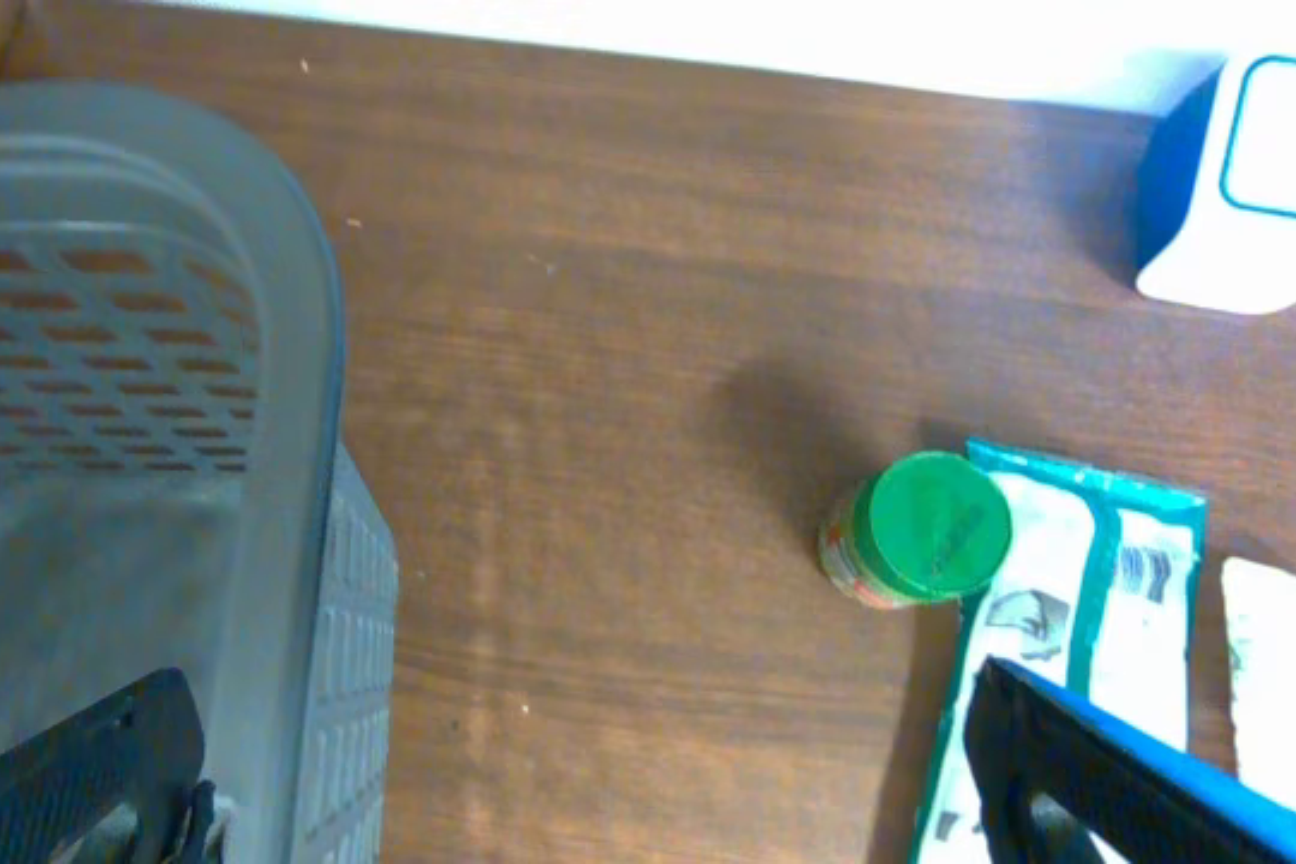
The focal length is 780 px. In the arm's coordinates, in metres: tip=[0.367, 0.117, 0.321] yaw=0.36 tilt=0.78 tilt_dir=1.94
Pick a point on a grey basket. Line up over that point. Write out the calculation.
Grey basket: pixel (102, 519)
Where the gripper would land: (587, 697)
Offset right in the image: about -0.261 m
Offset up in the image: about 0.085 m
Image right, in the arm's axes = (cos(yaw), sin(yaw)) = (cos(0.36), sin(0.36)) = (0.936, 0.352)
Image up, in the arm's axes = (-sin(yaw), cos(yaw)) = (-0.352, 0.936)
Move = offset right * image right + offset up * image up = -0.261 * (0.936, 0.352) + 0.085 * (-0.352, 0.936) = (-0.274, -0.012) m
Target = tip + move = (0.367, 0.117) + (-0.274, -0.012) = (0.093, 0.105) m
Length of the move = sqrt((-0.274)^2 + (-0.012)^2) = 0.274 m
Lined up before moving (within 0.02 m)? 0.274 >= 0.02, so no
